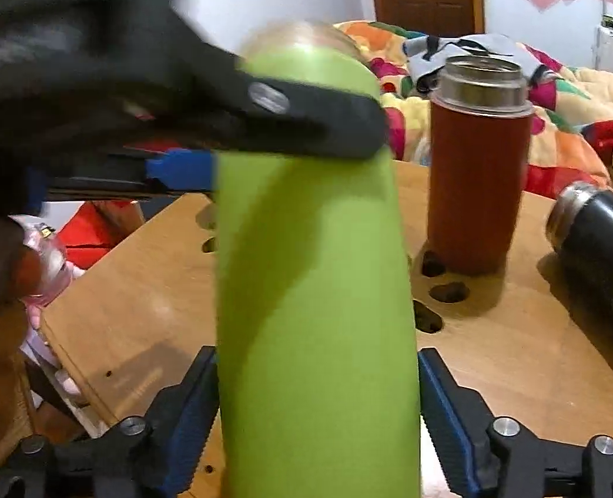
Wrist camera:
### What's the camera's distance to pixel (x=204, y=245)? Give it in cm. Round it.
29 cm

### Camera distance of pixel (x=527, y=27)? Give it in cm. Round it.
144 cm

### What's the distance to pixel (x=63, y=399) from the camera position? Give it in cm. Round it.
42 cm

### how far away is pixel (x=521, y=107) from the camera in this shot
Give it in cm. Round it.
15 cm

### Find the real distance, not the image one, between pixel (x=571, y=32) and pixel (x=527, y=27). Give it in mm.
260 mm

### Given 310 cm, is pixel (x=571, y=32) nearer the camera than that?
yes

